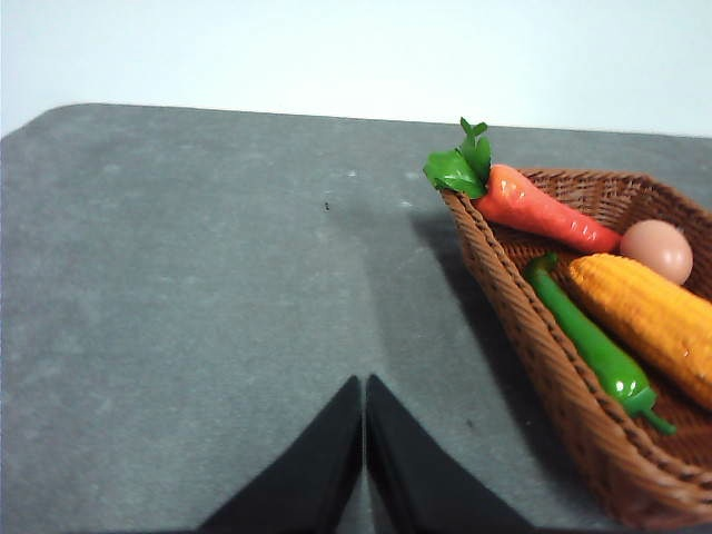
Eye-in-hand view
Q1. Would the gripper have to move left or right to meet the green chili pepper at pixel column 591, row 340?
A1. Right.

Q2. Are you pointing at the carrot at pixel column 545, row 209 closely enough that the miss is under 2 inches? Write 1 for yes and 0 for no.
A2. 0

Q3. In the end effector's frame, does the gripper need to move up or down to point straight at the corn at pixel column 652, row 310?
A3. Down.

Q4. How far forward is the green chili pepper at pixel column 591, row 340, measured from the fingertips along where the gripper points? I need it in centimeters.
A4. About 13.4 centimeters.

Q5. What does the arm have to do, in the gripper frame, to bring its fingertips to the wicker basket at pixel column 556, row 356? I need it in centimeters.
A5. Right by 8.5 centimeters, down by 4.5 centimeters and forward by 9.3 centimeters.

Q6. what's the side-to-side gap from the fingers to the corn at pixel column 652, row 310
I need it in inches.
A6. Right by 6.3 inches.

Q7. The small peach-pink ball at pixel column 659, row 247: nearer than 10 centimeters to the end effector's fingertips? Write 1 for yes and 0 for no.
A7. 0

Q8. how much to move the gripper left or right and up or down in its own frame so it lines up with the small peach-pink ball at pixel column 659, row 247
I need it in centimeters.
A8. Right by 20.5 centimeters and down by 4.0 centimeters.

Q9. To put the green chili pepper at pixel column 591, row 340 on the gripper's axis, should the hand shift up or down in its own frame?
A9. Down.

